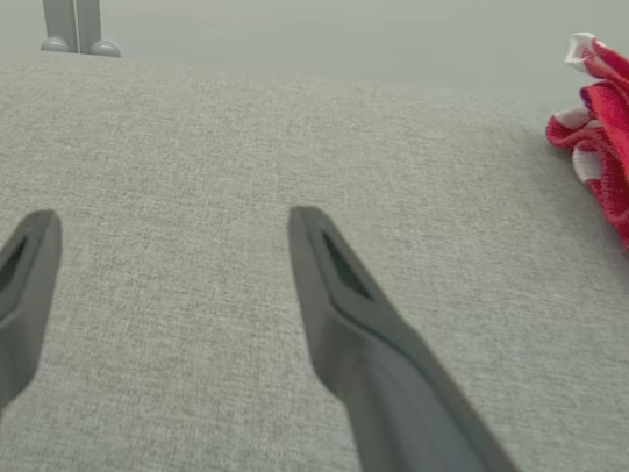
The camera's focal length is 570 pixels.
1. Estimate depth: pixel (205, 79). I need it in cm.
Depth: 36.9 centimeters.
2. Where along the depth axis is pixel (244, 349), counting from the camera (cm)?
20.1 centimeters.
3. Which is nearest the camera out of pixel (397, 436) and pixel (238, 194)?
Pixel (397, 436) is closer.
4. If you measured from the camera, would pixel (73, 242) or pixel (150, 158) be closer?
pixel (73, 242)
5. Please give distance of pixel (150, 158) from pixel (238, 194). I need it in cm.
Around 4.9 centimeters.
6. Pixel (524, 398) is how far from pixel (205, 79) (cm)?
approx 25.6 centimeters
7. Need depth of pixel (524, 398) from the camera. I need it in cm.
Close to 21.4 centimeters.
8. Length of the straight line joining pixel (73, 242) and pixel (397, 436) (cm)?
roughly 17.7 centimeters
